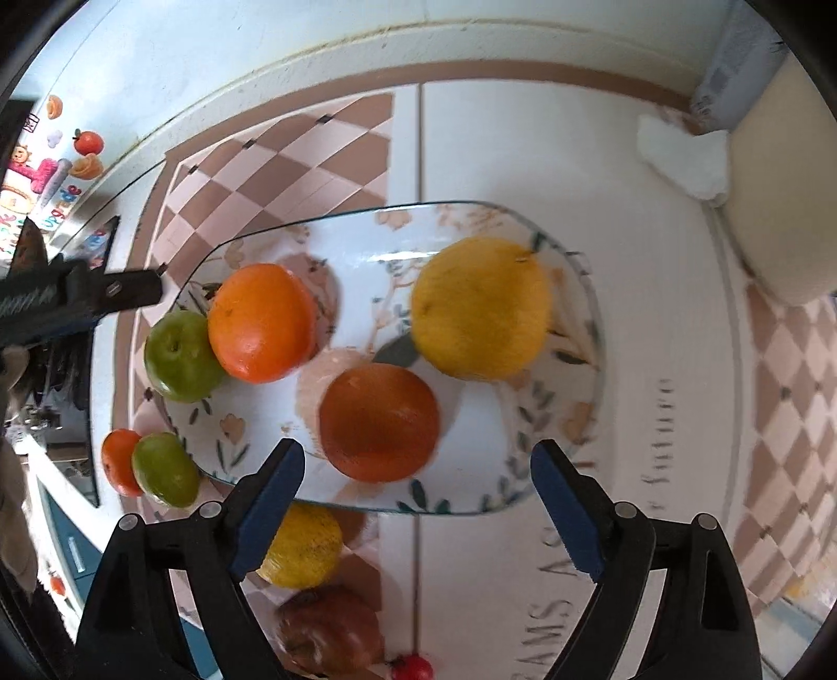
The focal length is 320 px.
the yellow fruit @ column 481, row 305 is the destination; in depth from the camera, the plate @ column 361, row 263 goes closer
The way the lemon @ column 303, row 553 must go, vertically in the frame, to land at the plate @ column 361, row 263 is up.
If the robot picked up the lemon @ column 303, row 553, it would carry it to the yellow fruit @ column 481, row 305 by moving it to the right in the frame.
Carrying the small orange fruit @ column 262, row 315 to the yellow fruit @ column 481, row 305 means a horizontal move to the right in the frame.
